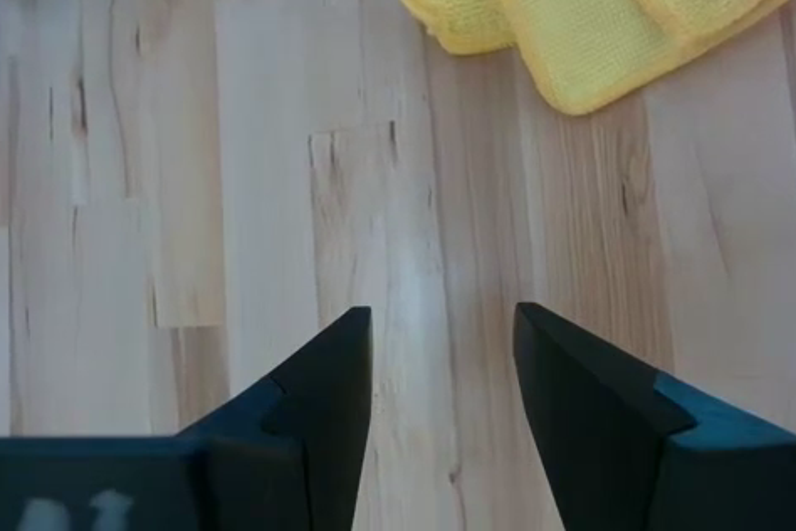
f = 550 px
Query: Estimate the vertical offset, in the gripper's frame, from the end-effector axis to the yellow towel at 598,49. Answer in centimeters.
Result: 5.1 centimeters up
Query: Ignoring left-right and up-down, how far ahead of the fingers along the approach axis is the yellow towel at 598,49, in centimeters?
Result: About 9.8 centimeters
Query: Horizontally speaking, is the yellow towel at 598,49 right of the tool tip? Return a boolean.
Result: True
